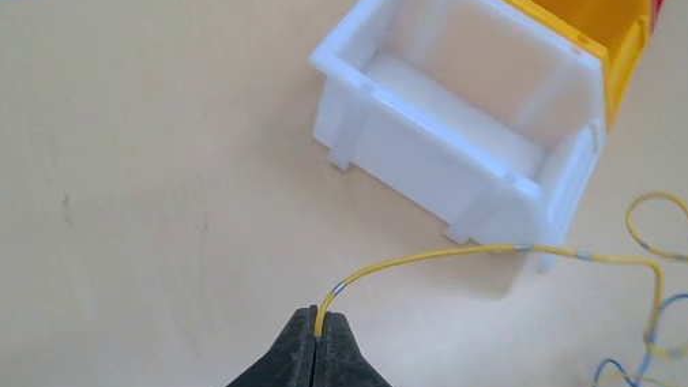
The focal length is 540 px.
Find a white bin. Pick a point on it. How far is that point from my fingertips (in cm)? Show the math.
Where the fingertips would meet: pixel (320, 320), depth ≈ 14.9 cm
White bin: pixel (457, 98), depth ≈ 39.2 cm
Forward = object depth - fingertip depth = 39.2 - 14.9 = 24.3 cm
Right of the fingertips ≈ 9.1 cm
Down from the fingertips ≈ -13.7 cm
Straight-line distance = √(forward² + right² + down²) = √(24.3² + 9.1² + (-13.7)²) = 29.3 cm
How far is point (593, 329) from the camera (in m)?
0.347
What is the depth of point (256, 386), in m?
0.091
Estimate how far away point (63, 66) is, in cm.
33.8
